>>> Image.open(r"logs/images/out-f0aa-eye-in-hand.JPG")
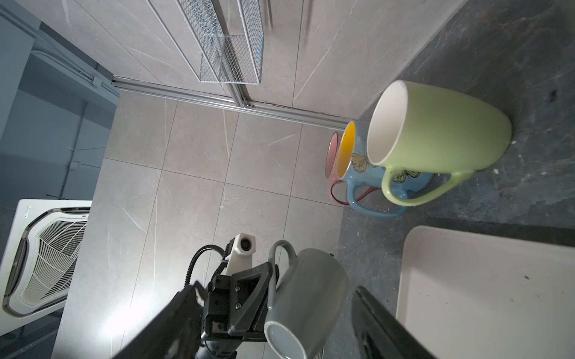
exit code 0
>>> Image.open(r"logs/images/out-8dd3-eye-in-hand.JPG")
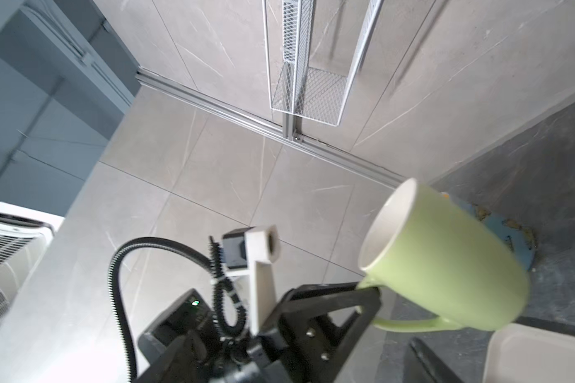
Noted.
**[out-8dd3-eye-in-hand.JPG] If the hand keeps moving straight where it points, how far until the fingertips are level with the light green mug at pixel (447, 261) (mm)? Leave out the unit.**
90

